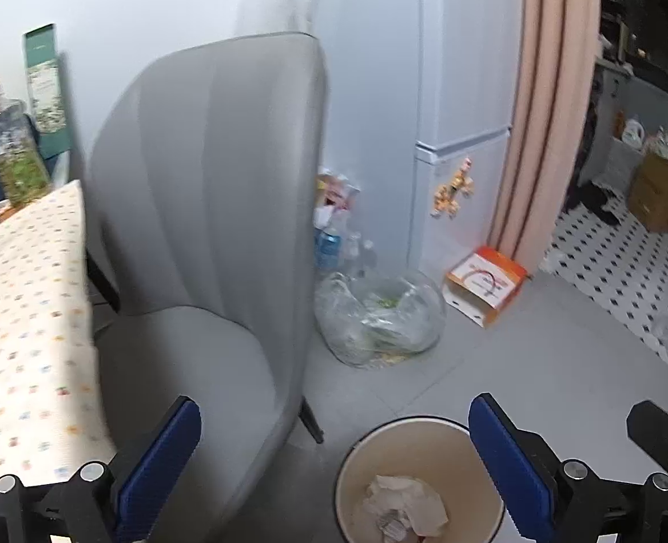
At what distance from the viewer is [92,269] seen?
2.761 ft

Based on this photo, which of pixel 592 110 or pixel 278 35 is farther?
pixel 592 110

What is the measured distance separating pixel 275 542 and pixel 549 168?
1.308 meters

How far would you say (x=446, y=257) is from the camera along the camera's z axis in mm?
1103

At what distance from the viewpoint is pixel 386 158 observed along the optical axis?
3.029 feet

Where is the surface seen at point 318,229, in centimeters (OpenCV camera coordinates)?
(-4.3, -11.8, 97.5)

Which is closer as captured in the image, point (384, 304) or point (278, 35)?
point (278, 35)

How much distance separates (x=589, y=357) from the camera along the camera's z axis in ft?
3.174

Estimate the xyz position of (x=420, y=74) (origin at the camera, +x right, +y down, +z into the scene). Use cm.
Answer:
(19.4, -45.4, 69.7)

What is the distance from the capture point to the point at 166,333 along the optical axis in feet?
1.916

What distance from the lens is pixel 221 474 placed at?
40.0cm

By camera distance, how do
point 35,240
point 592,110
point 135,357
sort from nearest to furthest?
point 35,240 → point 135,357 → point 592,110

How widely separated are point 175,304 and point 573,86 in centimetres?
116.6

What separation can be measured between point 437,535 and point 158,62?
983 millimetres

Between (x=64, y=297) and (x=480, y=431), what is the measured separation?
33.1 cm

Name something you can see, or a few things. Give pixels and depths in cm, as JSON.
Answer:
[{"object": "grey chair", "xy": [213, 255], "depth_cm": 55.3}, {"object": "round waste bin", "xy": [418, 499], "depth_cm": 55.4}]

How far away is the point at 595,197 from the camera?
1.776 m

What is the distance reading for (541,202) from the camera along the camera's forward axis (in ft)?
3.325
